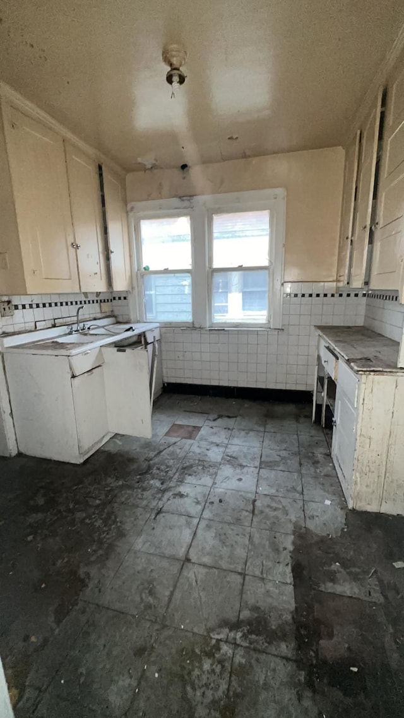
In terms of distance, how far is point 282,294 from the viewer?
3.25 meters

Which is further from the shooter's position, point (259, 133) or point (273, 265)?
point (273, 265)

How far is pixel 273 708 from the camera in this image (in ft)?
3.16

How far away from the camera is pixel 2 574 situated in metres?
1.43

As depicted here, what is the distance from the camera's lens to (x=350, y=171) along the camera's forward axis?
2.59 metres

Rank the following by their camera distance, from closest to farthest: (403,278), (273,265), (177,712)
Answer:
(177,712) < (403,278) < (273,265)

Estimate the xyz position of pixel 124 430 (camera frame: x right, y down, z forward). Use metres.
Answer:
(-0.68, 0.62, 2.64)

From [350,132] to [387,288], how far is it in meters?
1.67

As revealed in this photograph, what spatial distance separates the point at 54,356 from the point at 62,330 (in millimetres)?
753

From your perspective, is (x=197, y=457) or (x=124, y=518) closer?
(x=124, y=518)

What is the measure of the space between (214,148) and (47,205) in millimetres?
1607

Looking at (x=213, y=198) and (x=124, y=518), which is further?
(x=213, y=198)

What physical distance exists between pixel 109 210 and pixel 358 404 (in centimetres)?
293

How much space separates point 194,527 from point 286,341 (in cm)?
223

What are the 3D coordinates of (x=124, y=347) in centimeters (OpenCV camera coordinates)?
(-68, -10, 265)

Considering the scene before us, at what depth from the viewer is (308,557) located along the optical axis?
1.49 metres

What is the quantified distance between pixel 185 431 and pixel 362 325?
83.5 inches

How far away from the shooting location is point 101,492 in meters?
1.99

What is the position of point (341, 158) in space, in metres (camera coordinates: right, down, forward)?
(1.31, -1.89, 2.85)

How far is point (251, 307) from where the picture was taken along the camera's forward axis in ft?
11.1

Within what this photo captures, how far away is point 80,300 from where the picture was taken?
126 inches

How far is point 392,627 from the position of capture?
1.18 m

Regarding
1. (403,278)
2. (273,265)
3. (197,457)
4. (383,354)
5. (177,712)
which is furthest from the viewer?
(273,265)
